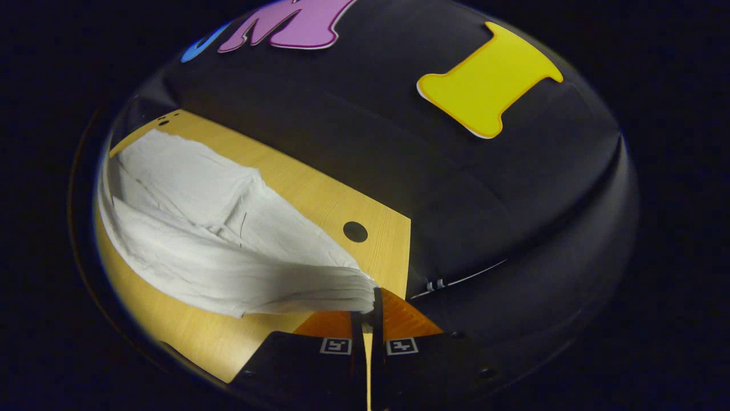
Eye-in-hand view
Input: I want to know how far the point at (382, 283) is from the camera. Report lengths in inches.
Output: about 13.2 inches
Input: Which object lies further away from the lens, the point at (358, 184) or the point at (357, 256)?
Output: the point at (358, 184)
Input: Can you tell how far the point at (278, 177) is from the camera (inches)?
Output: about 15.0 inches
Input: What's the camera's distance to the point at (301, 198) (inches)?
Output: about 15.0 inches
Input: I need to know: is the point at (230, 183) nearer the camera than the point at (386, 228) is?
Output: yep
Input: For the log: distance between the point at (358, 184) and the point at (230, 183) (inches)?
Output: about 12.5 inches
